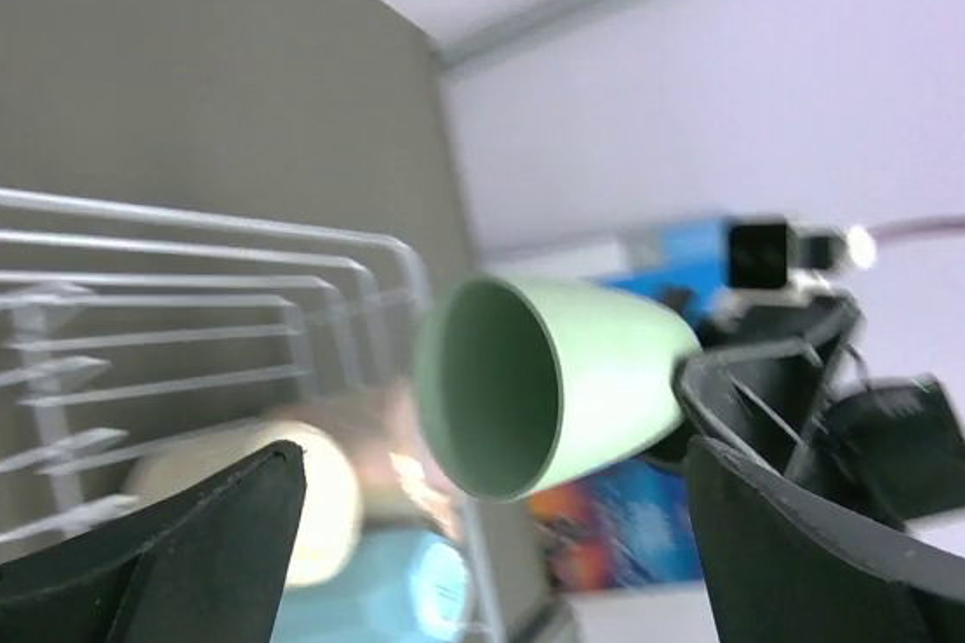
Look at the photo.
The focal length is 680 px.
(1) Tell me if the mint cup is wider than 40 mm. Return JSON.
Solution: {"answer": true}
